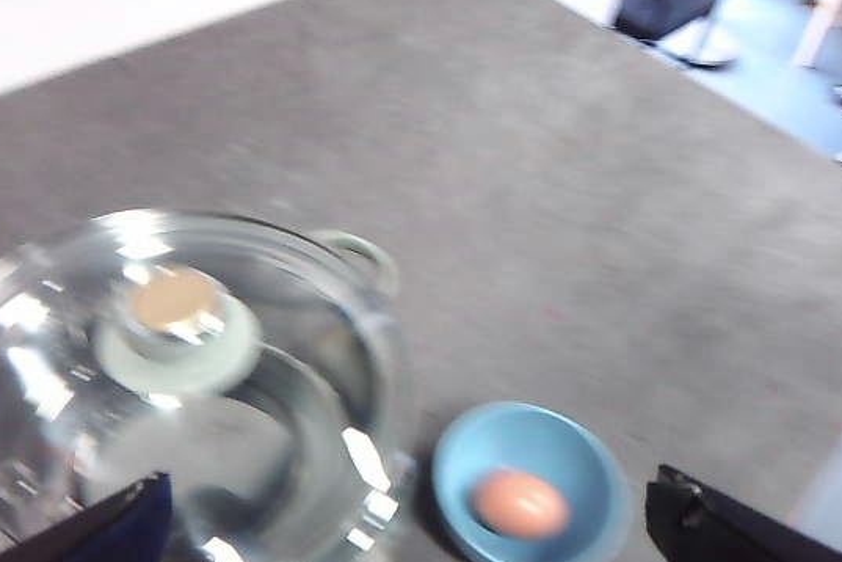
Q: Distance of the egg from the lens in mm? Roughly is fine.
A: 475
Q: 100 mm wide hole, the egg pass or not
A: yes
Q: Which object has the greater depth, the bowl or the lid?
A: bowl
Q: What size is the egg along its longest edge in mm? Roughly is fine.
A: 65
